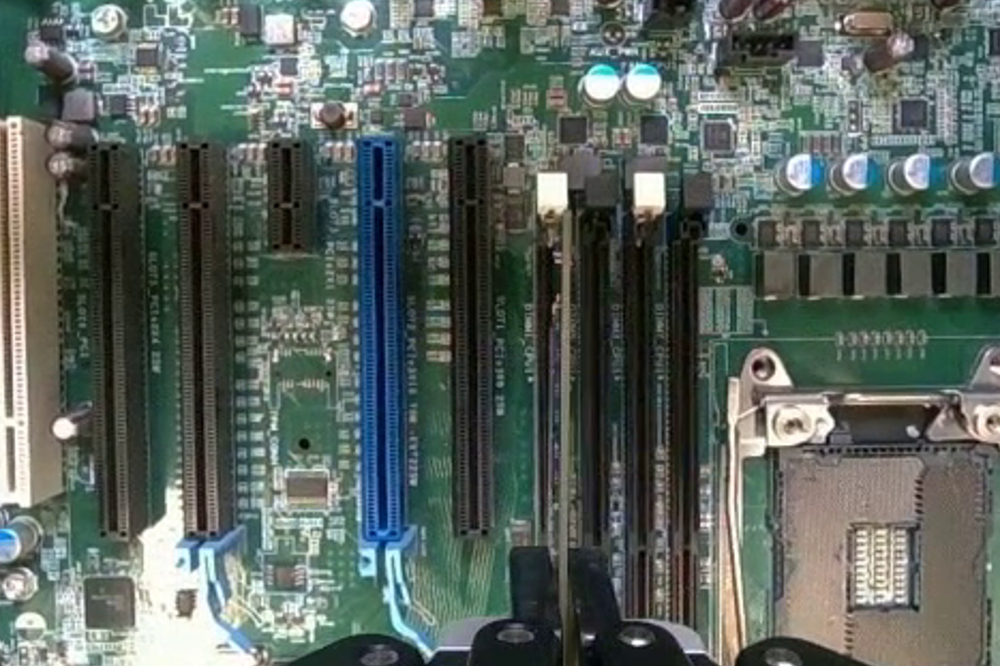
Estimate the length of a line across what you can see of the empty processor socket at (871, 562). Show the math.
Actual size ~ 4.9 cm
Edges: (778, 562), (986, 562)
Size in the image = 986 - 778 = 208 px
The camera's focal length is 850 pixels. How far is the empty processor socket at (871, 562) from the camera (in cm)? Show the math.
Distance from the camera = focal length * actual size / size in the image = 850 * 4.9 / 208 = 20.0 cm
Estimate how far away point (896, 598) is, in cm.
19.6
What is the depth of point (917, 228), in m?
0.195
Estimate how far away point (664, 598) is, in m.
0.195
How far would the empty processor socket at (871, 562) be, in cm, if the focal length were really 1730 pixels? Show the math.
Distance from the camera = focal length * actual size / size in the image = 1730 * 4.9 / 208 = 40.8 cm
